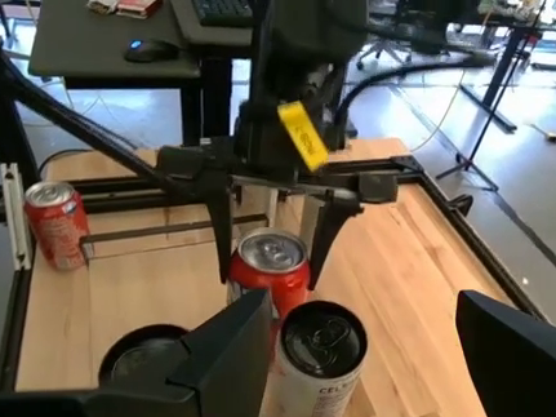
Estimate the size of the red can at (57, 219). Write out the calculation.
Physical span ~ 12.5 cm
Edge pixels: (45, 182), (73, 267)
Span in pixels = sqrt((73 - 45)**2 + (267 - 182)**2) = 89 px
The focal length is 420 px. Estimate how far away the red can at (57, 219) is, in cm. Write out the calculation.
Distance from the camera = focal length * physical span / span in pixels = 420 * 12.5 / 89 = 59.0 cm
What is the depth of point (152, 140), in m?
2.293
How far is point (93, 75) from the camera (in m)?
0.933
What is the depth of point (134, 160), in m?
0.674
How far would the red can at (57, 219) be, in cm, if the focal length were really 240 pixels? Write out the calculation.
Distance from the camera = focal length * physical span / span in pixels = 240 * 12.5 / 89 = 33.7 cm
